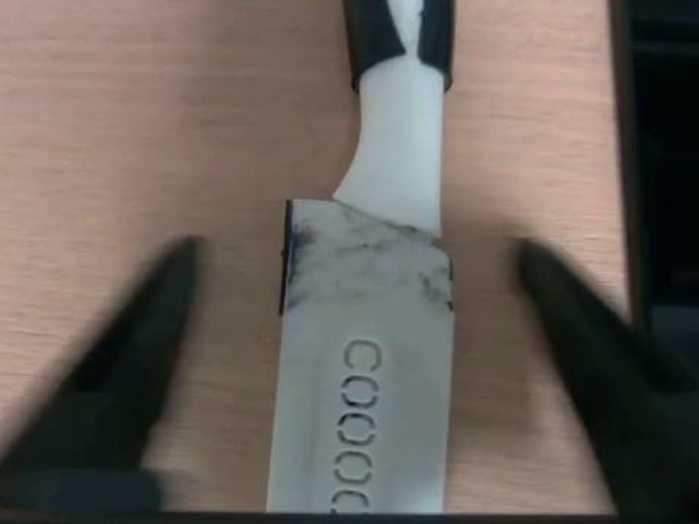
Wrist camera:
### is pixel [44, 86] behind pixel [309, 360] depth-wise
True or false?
true

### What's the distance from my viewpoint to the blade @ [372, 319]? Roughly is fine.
approx. 13 cm

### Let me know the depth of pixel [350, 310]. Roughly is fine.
approx. 13 cm

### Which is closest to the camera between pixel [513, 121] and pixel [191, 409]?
pixel [191, 409]

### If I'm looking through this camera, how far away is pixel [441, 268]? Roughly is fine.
approx. 13 cm

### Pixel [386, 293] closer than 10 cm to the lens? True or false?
false

